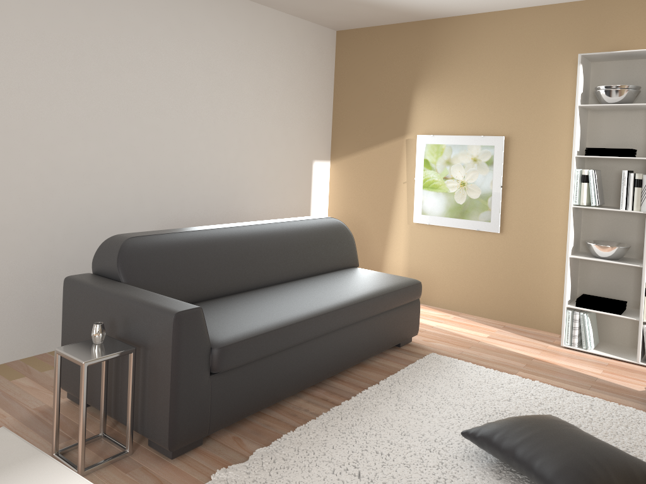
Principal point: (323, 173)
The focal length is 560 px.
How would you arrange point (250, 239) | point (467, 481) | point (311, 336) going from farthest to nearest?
point (250, 239)
point (311, 336)
point (467, 481)

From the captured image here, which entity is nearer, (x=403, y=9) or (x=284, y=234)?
(x=284, y=234)

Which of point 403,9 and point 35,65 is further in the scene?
point 403,9

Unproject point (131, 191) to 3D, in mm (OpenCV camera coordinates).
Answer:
(-1359, 131, 3942)

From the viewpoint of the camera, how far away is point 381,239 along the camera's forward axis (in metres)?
5.40

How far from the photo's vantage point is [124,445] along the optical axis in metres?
2.43

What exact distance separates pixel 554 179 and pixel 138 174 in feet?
10.5

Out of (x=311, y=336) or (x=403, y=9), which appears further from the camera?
(x=403, y=9)

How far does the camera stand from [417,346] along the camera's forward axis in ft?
13.0

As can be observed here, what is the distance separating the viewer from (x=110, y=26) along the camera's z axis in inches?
147

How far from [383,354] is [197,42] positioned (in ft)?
8.87

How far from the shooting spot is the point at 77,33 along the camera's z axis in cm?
357

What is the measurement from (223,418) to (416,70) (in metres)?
3.61

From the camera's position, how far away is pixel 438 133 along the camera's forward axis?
199 inches

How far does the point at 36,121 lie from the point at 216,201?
1.57 meters

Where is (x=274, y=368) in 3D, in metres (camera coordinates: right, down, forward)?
(-0.25, 0.99, 2.80)

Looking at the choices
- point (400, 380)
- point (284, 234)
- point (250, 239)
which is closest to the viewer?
point (400, 380)

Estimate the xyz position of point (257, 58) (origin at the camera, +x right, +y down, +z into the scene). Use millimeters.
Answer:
(-571, -1009, 4860)

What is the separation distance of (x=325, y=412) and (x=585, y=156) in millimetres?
2566

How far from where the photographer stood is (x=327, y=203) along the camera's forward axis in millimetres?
5780

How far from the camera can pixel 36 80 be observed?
11.1ft

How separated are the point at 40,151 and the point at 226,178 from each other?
1.56m

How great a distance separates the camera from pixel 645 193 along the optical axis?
3.77 meters
